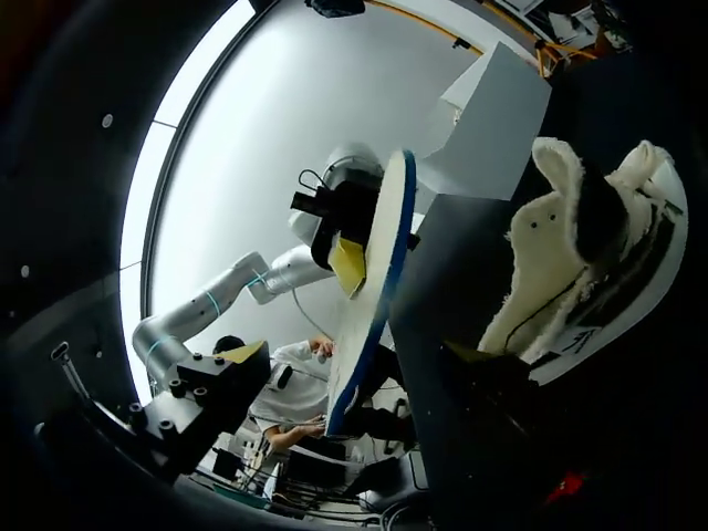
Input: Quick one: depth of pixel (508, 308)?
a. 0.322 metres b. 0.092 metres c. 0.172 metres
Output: c. 0.172 metres
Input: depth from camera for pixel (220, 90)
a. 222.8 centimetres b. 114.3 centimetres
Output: b. 114.3 centimetres
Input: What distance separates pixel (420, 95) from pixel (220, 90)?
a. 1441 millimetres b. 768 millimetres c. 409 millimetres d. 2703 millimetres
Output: a. 1441 millimetres
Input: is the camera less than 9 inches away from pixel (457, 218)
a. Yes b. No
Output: b. No
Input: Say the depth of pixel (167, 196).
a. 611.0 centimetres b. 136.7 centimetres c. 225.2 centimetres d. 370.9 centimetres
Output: b. 136.7 centimetres
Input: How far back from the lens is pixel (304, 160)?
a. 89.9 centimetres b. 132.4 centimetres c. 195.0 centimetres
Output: b. 132.4 centimetres
